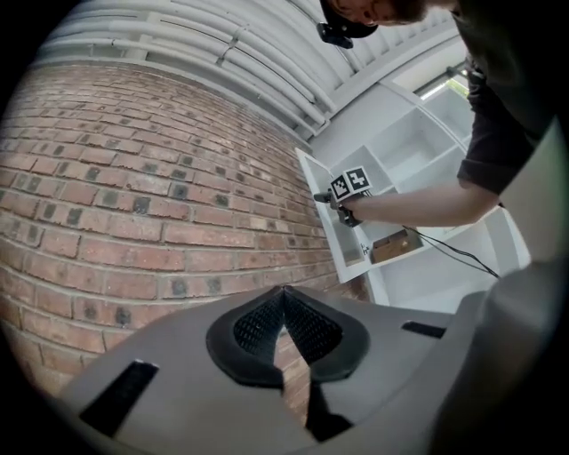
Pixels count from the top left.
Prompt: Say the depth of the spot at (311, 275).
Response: 49.0cm

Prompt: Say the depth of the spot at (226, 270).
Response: 29.7cm

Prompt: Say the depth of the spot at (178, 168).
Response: 30.4cm

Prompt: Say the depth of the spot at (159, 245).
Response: 21.7cm

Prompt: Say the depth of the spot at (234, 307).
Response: 7.4cm

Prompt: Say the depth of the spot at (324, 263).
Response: 58.2cm

